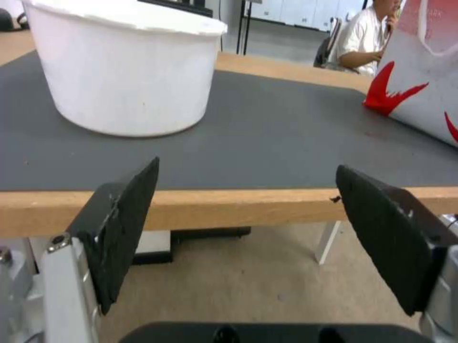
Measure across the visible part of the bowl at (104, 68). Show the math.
Physical span: about 19.2 cm
Endpoints: (42, 68), (213, 68)
Apparent span = 213 - 42 = 171 px
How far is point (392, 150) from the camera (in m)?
0.388
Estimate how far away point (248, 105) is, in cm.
42.2
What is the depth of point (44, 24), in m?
0.214
